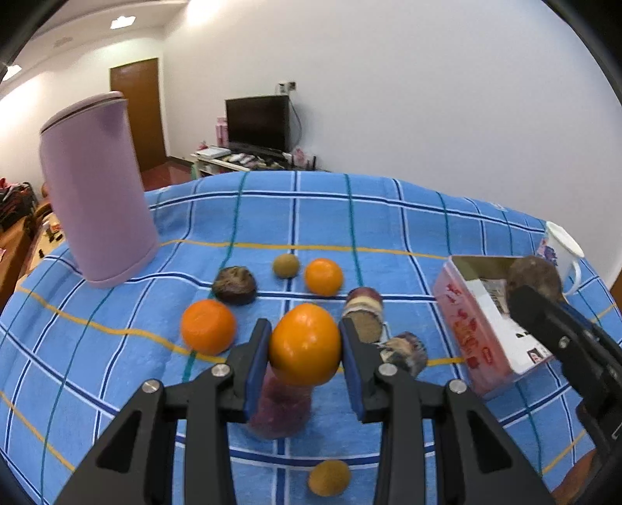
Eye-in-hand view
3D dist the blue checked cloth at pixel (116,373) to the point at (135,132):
439.8 cm.
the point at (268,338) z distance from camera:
10.8 cm.
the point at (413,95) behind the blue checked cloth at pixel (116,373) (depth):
80.1 cm.
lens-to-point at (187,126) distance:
261.1 cm.
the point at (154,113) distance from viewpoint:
282.8 cm.
